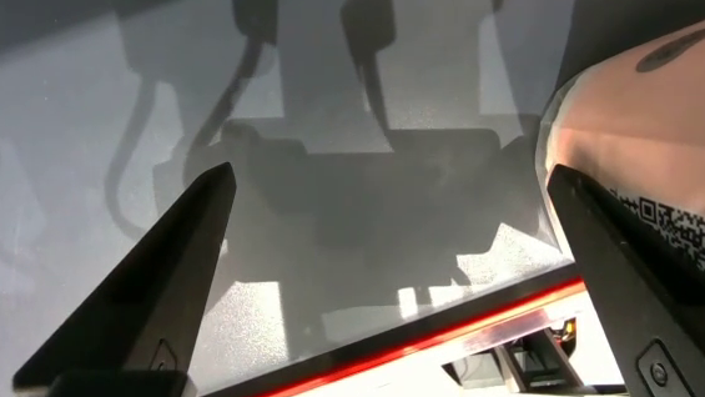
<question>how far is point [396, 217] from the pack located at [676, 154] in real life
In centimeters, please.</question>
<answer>Around 9.1 cm, point to point.</answer>
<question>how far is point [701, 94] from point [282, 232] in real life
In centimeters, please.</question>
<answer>Around 13.1 cm, point to point.</answer>
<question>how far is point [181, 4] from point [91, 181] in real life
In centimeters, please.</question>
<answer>Around 6.9 cm, point to point.</answer>
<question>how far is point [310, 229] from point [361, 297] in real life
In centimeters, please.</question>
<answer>Around 3.7 cm, point to point.</answer>
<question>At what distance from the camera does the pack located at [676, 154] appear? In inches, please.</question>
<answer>3.6 in or so.</answer>
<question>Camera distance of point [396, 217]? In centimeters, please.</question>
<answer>I'd estimate 15.9 cm.</answer>
